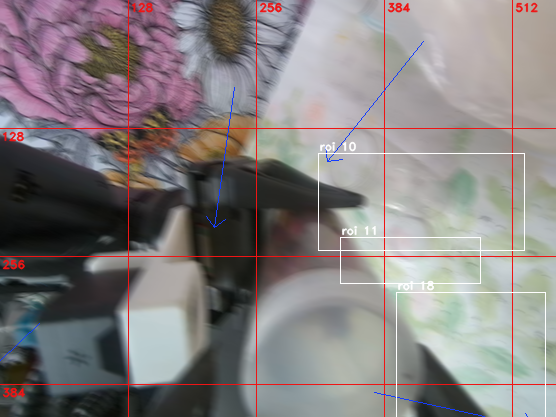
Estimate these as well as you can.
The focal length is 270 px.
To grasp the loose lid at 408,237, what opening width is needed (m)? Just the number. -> 0.060
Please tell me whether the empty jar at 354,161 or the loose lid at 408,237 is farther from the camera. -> loose lid
